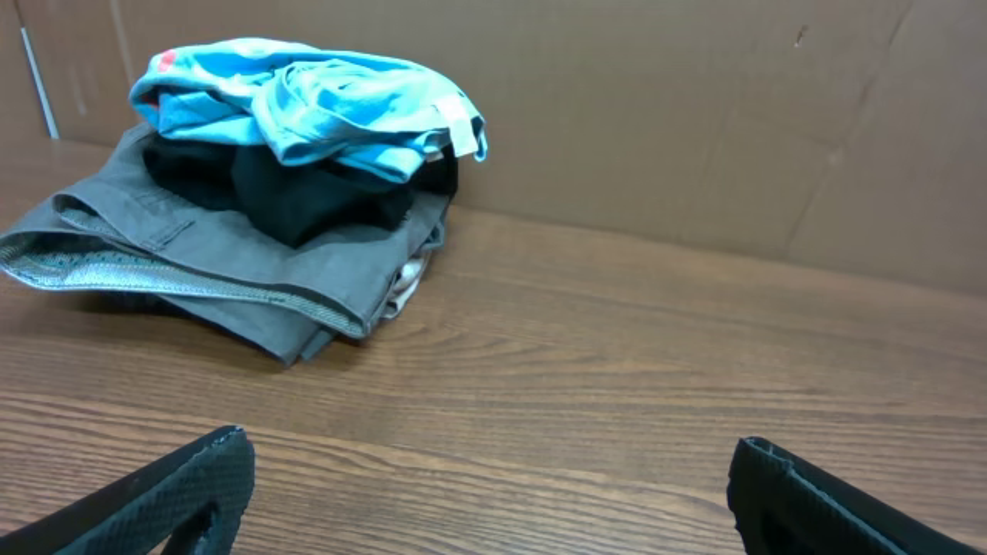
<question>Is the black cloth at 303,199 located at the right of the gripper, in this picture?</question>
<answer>no</answer>
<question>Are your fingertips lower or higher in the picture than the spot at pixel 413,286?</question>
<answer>In the picture, the fingertips appear lower than the spot at pixel 413,286.</answer>
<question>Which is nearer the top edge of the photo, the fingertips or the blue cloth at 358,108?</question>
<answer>The blue cloth at 358,108 is nearer the top of the photo than the fingertips.</answer>
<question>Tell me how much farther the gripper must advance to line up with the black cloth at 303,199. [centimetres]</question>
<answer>It's 24.5cm.</answer>
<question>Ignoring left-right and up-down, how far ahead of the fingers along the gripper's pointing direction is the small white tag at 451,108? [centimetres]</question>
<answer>32.9cm or so.</answer>
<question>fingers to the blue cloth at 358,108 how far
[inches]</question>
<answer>About 11.8in from the blue cloth at 358,108.</answer>
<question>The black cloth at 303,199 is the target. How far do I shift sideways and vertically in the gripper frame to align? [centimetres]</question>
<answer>You'd move 12.5cm to the left and 2.5cm down.</answer>
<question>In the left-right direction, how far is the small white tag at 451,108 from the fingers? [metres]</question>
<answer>Roughly 0.034m to the left.</answer>
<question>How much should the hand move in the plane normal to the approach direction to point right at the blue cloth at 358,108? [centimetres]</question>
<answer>It's 9.2cm to the left and 2.6cm up in the gripper's frame.</answer>
